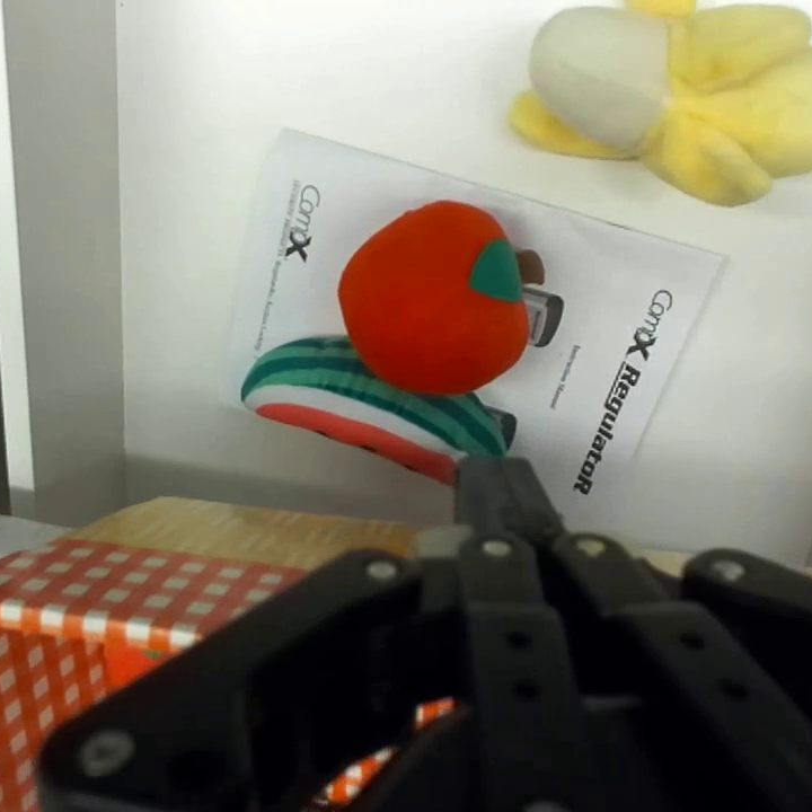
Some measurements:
Before the grasp: does the big round red plush at pixel (432, 308) fit within a 3 cm grip aperture? Yes or no? no
How far from the camera would you say the big round red plush at pixel (432, 308) is? Roughly is fine. 32 cm
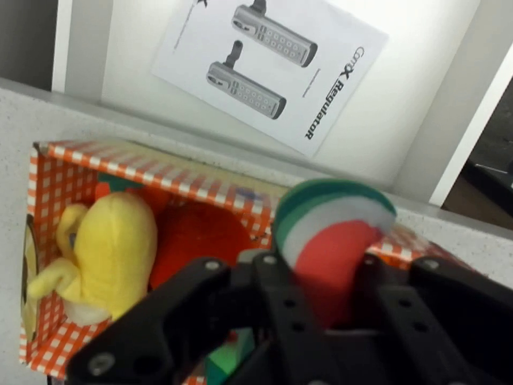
Before the grasp: does the yellow plush at pixel (98, 276) fit within a 9.4 cm grip aperture? Yes or no? yes
How far from the camera would you say the large red-orange round plush at pixel (203, 231) is? Roughly is fine. 28 cm
